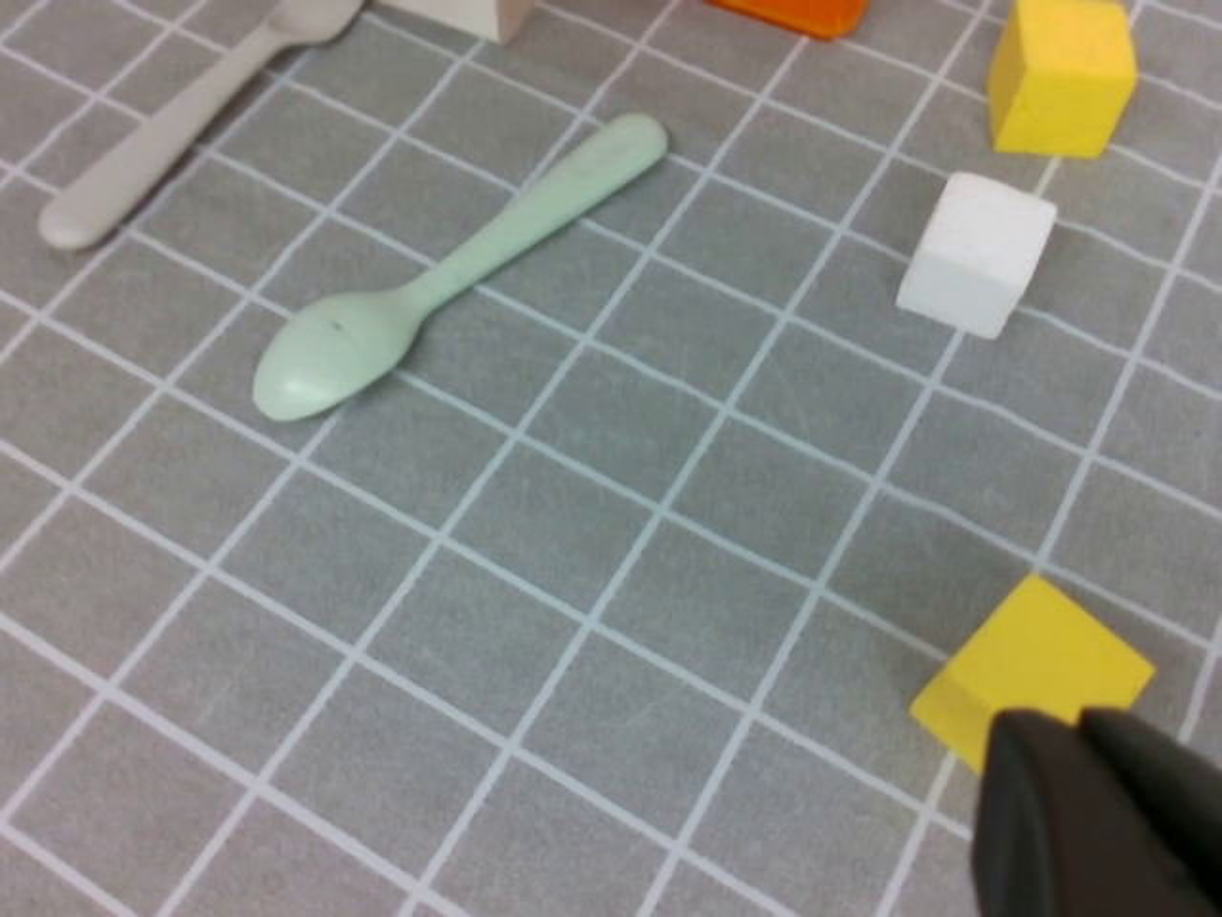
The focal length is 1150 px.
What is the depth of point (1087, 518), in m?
0.32
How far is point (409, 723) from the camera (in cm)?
29.2
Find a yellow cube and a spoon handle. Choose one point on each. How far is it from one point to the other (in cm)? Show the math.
Yellow cube: pixel (1062, 75), depth ≈ 35.6 cm
Spoon handle: pixel (631, 144), depth ≈ 37.1 cm
Gap in the image plane ≈ 13.2 cm
Depth gap = 37.1 − 35.6 = 1.5 cm
Straight-line distance = √(gap in the image plane² + depth gap²) = √(13.2² + 1.5²) = 13.3 cm
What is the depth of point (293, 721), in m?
0.29
